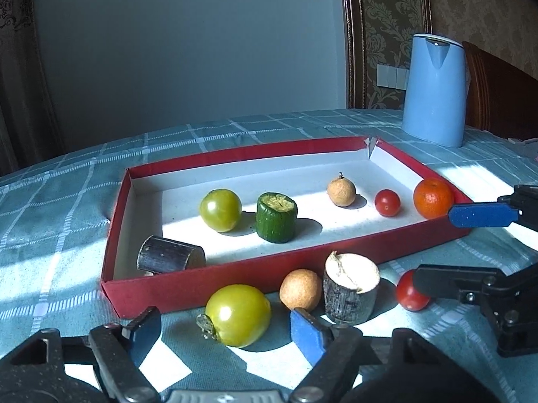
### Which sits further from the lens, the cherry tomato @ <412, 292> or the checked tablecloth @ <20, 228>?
the checked tablecloth

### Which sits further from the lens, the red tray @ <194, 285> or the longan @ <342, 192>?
the longan

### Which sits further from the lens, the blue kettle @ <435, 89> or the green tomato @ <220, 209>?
the blue kettle

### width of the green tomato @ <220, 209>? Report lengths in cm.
3 cm

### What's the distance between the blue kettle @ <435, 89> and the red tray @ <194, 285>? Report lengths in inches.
23 in

